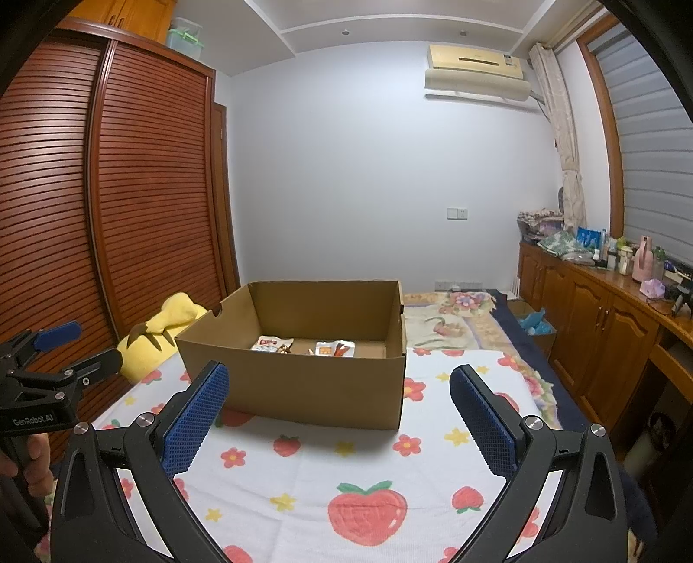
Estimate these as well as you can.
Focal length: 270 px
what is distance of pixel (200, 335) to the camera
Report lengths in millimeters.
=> 374 mm
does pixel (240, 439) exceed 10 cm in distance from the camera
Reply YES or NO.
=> YES
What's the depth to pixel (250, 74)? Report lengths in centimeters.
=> 183.7 cm
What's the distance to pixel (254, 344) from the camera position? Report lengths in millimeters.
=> 525 mm
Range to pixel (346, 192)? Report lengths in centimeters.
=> 208.1 cm
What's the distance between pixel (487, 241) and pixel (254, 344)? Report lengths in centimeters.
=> 207.7 cm
